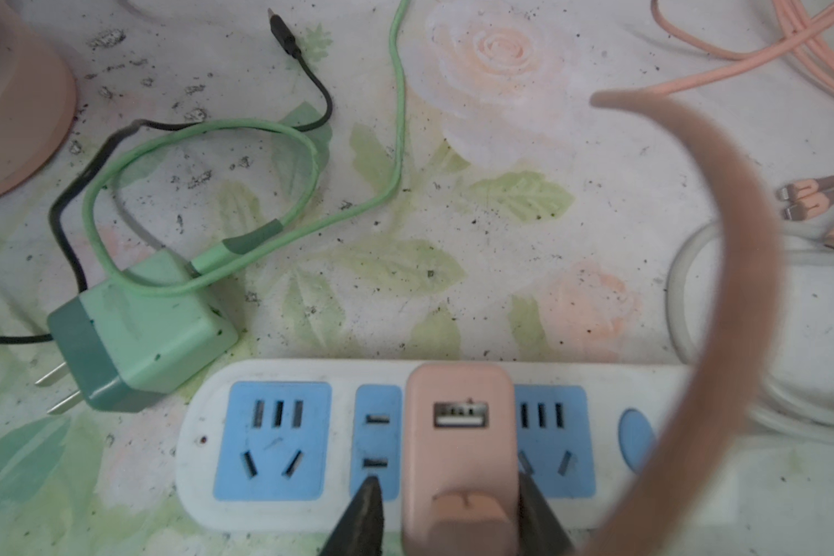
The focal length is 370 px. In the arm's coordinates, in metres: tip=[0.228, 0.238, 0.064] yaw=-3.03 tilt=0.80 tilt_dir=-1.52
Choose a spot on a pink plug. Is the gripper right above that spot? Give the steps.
Pink plug: pixel (460, 449)
Spot straight below the gripper: (442, 495)
Error right in the picture ~ 0.003 m
Error up in the picture ~ 0.011 m
Picture right, in the arm's axes = (cos(yaw), sin(yaw)) = (cos(-3.03), sin(-3.03)) = (-0.994, -0.111)
Picture up, in the arm's axes = (-sin(yaw), cos(yaw)) = (0.111, -0.994)
Move = error right * picture right + error up * picture up = 0.003 * (-0.994, -0.111) + 0.011 * (0.111, -0.994) = (-0.002, -0.011) m
Target = tip + move = (0.228, 0.238) + (-0.002, -0.011) = (0.226, 0.227) m
Length of the move = sqrt((-0.002)**2 + (-0.011)**2) = 0.011 m
Lined up (within 0.02 m)? 0.011 < 0.02, so yes
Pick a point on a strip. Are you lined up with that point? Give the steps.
Strip: pixel (196, 483)
Spot straight below the gripper: (442, 495)
Error right in the picture ~ -0.077 m
Error up in the picture ~ 0.000 m
Picture right, in the arm's axes = (cos(yaw), sin(yaw)) = (cos(-3.03), sin(-3.03)) = (-0.994, -0.111)
Picture up, in the arm's axes = (-sin(yaw), cos(yaw)) = (0.111, -0.994)
Move = error right * picture right + error up * picture up = -0.077 * (-0.994, -0.111) + 0.000 * (0.111, -0.994) = (0.077, 0.009) m
Target = tip + move = (0.228, 0.238) + (0.077, 0.009) = (0.305, 0.247) m
Length of the move = sqrt(0.077**2 + 0.009**2) = 0.078 m
Lined up (within 0.02 m)? 0.078 >= 0.02, so no
